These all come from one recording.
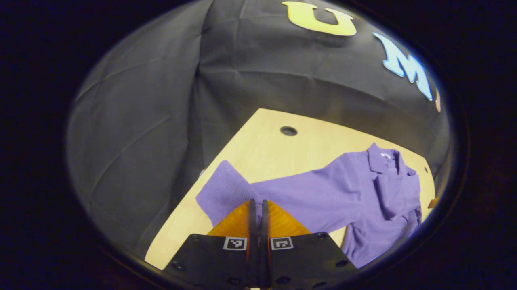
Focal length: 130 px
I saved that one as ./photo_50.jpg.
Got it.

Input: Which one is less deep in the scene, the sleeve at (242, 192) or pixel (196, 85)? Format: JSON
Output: {"value": "sleeve at (242, 192)"}
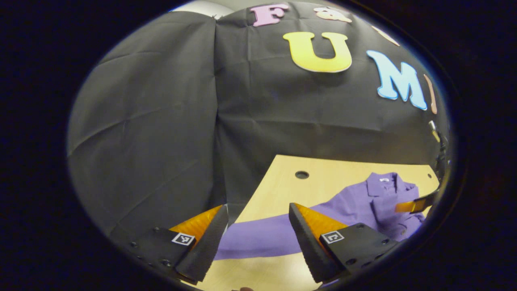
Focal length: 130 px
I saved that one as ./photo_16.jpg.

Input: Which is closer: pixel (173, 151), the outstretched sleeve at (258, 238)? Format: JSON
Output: {"value": "outstretched sleeve at (258, 238)"}
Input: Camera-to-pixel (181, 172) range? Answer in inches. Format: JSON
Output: {"value_in": 23.0}
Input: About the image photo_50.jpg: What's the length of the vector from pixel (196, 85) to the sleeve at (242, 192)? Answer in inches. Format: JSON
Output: {"value_in": 28.7}
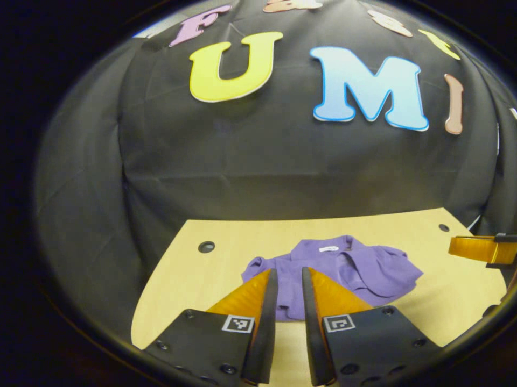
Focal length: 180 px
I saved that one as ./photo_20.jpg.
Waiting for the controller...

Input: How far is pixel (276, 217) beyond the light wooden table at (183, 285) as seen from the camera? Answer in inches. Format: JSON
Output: {"value_in": 9.9}
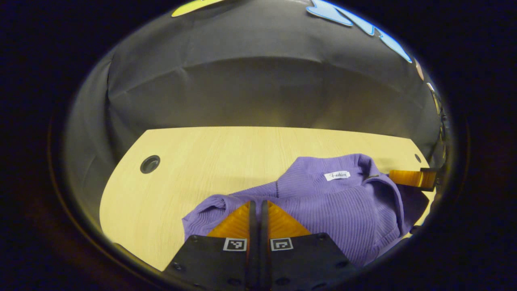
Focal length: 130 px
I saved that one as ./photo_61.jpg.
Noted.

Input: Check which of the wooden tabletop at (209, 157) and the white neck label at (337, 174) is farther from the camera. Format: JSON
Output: {"value": "wooden tabletop"}
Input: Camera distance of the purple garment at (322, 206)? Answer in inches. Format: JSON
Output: {"value_in": 5.6}
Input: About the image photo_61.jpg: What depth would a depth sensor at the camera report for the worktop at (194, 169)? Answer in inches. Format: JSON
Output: {"value_in": 8.2}
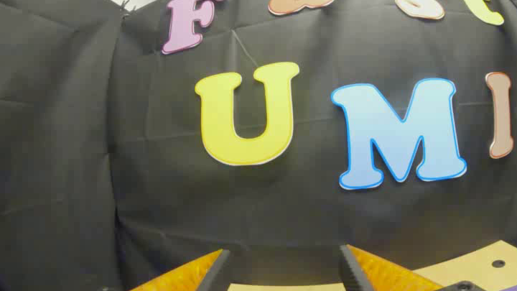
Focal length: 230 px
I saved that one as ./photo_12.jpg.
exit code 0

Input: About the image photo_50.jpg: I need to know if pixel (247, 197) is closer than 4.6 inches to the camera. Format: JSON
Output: {"value": false}
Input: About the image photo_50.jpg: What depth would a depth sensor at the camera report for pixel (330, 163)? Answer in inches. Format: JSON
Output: {"value_in": 10.5}
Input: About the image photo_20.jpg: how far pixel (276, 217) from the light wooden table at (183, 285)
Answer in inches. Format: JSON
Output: {"value_in": 16.5}
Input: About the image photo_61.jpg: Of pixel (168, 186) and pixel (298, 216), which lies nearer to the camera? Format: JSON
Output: {"value": "pixel (298, 216)"}
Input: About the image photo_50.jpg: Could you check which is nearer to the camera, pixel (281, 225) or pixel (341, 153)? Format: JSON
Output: {"value": "pixel (281, 225)"}
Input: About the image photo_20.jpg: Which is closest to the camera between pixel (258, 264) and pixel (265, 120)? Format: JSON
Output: {"value": "pixel (258, 264)"}
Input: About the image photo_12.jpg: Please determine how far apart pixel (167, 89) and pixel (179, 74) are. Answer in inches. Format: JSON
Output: {"value_in": 1.9}
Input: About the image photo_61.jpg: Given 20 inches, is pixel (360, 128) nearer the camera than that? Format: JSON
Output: {"value": true}
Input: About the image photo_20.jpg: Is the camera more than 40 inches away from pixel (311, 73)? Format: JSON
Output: {"value": false}
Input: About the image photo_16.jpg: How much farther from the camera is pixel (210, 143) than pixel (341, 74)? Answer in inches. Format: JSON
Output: {"value_in": 14.3}
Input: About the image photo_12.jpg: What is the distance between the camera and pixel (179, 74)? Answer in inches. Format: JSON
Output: {"value_in": 19.7}
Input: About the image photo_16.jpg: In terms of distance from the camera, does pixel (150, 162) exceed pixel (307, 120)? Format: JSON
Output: {"value": false}
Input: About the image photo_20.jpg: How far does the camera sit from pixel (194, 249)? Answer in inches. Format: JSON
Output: {"value_in": 20.2}
